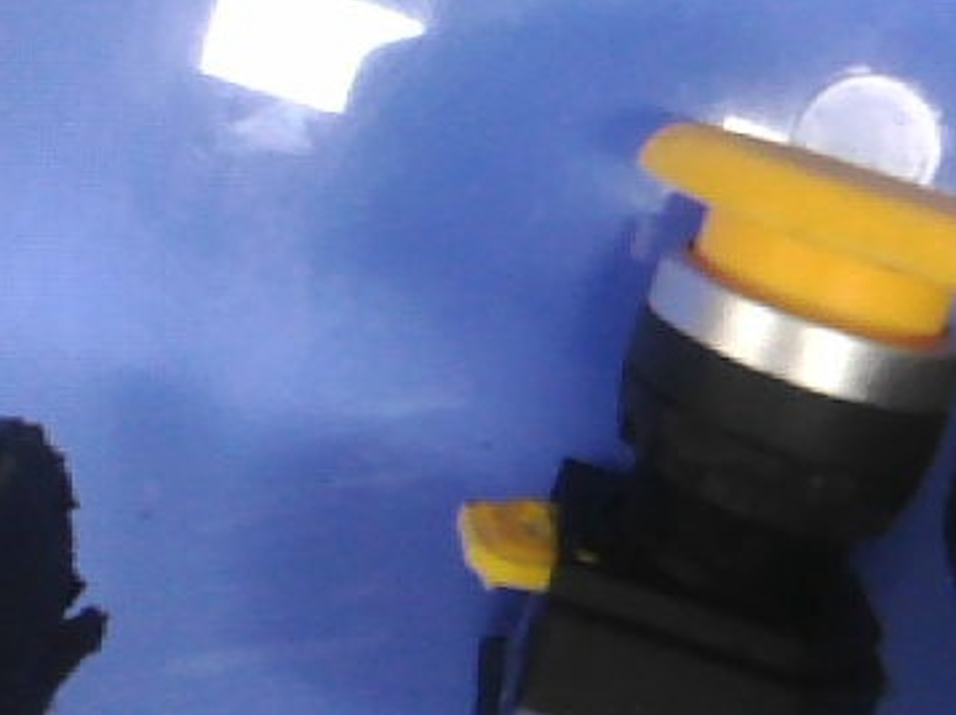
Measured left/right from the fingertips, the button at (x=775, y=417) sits 2.4 cm right.
